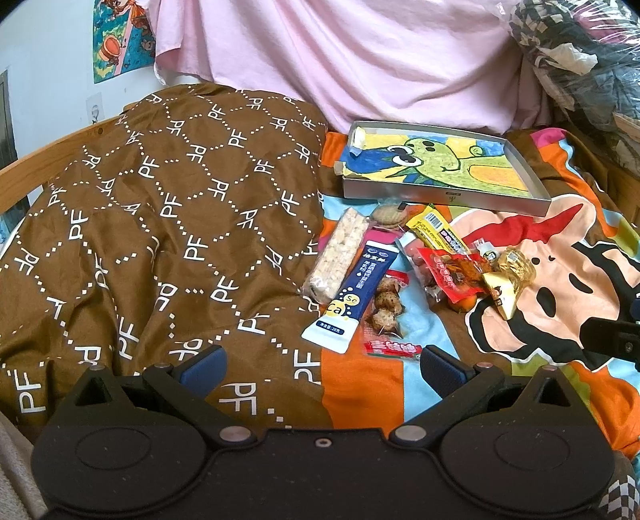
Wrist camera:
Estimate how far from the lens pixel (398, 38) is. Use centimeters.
approx. 48.4 centimeters
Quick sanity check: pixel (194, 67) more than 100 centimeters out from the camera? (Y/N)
N
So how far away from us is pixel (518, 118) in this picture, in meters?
approx. 0.554 meters
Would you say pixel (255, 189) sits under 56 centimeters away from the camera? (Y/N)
Y
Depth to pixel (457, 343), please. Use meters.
approx. 0.270 meters
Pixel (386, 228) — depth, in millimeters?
approx. 391 millimeters
